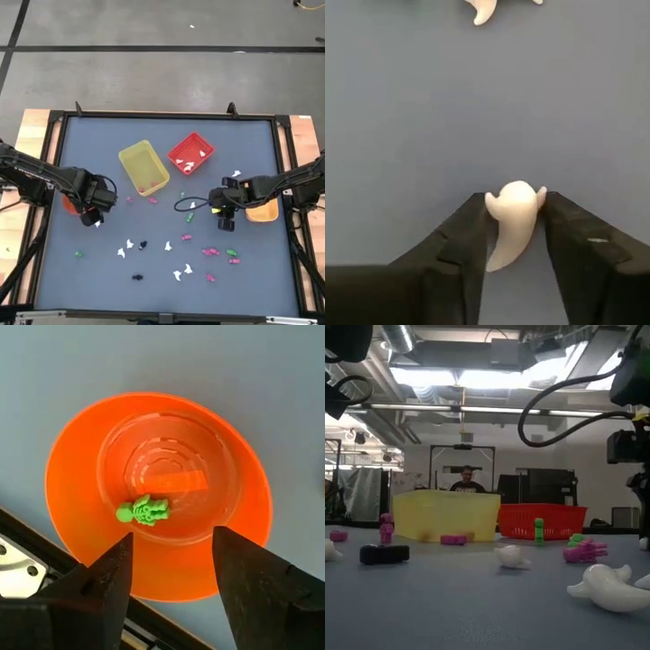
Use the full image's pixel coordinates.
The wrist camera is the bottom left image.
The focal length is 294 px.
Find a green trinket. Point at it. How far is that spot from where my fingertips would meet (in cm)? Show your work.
Where the fingertips would meet: at (166, 541), depth ≈ 11.0 cm
Green trinket: at (142, 511), depth ≈ 18.6 cm
Forward = object depth - fingertip depth = 18.6 - 11.0 = 7.6 cm
Right of the fingertips ≈ -0.7 cm
Down from the fingertips ≈ -0.6 cm
Distance = sqrt(forward^2 + right^2 + down^2) = sqrt(7.6^2 + (-0.7)^2 + (-0.6)^2) = 7.7 cm
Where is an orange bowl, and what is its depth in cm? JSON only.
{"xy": [158, 492], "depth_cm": 19.1}
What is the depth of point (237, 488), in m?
0.173
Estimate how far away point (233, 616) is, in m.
0.085
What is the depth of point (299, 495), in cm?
17.1
